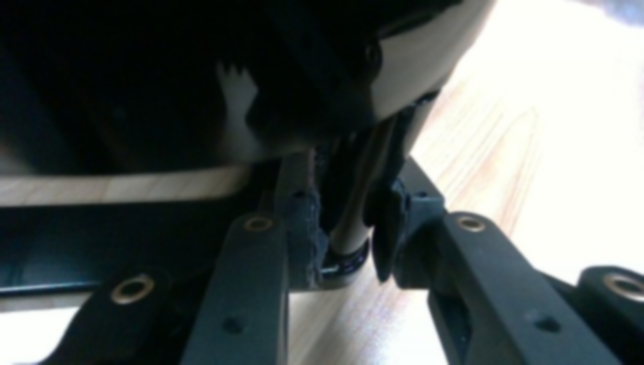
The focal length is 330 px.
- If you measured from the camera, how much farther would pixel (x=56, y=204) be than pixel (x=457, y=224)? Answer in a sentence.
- In this image, pixel (x=56, y=204) is behind pixel (x=457, y=224) by roughly 34 mm.
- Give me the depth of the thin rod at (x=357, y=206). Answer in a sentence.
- The camera is separated from the thin rod at (x=357, y=206) by 84 mm.
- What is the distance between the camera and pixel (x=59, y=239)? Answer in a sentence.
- Along the camera's viewing axis, pixel (x=59, y=239) is 91 mm out.
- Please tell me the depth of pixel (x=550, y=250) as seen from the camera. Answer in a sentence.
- From the lens, pixel (x=550, y=250) is about 130 mm away.
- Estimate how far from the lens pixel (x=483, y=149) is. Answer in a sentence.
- Looking through the camera, pixel (x=483, y=149) is about 156 mm away.
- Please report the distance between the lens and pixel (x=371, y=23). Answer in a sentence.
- The depth at pixel (x=371, y=23) is 43 mm.
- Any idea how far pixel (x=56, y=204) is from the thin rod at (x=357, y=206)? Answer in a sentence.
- The 3D distance between pixel (x=56, y=204) and the thin rod at (x=357, y=206) comes to 101 mm.
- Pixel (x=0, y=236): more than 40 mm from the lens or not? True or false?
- true
